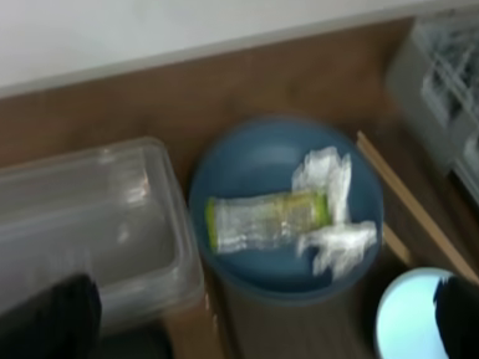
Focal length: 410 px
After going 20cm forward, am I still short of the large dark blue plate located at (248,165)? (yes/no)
yes
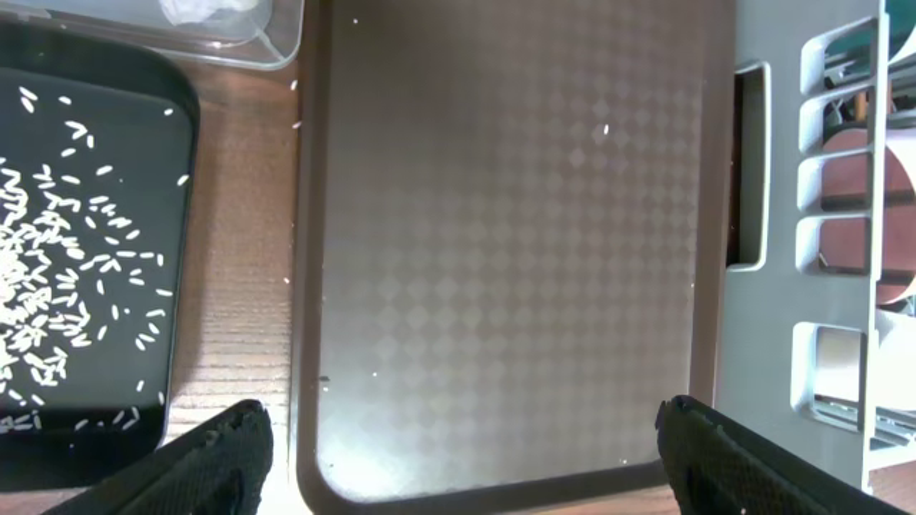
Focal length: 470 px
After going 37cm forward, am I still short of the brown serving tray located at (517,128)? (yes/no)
no
